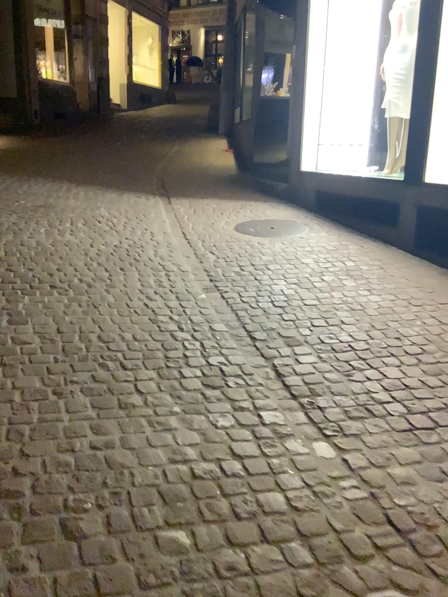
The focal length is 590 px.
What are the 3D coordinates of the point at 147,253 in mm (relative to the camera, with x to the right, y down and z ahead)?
(-577, -341, 4459)

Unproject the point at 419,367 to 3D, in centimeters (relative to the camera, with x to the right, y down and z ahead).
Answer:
(97, 34, 295)

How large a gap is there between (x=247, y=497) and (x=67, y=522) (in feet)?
1.91

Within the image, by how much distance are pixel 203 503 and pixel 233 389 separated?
801 mm

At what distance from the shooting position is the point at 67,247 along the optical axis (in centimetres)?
433

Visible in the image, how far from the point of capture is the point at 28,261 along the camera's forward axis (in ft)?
12.9

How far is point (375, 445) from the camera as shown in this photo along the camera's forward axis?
7.55 feet

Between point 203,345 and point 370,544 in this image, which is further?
point 203,345

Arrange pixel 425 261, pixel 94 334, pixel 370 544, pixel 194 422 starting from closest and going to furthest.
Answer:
pixel 370 544 → pixel 194 422 → pixel 94 334 → pixel 425 261

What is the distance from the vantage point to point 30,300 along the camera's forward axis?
3306mm

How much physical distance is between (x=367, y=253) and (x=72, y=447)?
10.8ft

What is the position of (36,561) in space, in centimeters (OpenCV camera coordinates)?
(-51, 71, 158)

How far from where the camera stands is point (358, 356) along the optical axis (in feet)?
9.96

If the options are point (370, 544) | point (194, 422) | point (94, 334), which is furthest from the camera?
point (94, 334)

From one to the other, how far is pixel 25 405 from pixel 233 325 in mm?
1344

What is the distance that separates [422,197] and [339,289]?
140 cm

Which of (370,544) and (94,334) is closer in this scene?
(370,544)

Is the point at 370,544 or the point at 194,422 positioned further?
the point at 194,422

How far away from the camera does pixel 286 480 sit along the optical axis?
6.72 ft

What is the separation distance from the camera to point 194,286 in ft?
12.7

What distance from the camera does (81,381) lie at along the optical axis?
8.33ft

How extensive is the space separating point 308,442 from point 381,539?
53 cm

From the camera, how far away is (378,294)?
12.7 ft
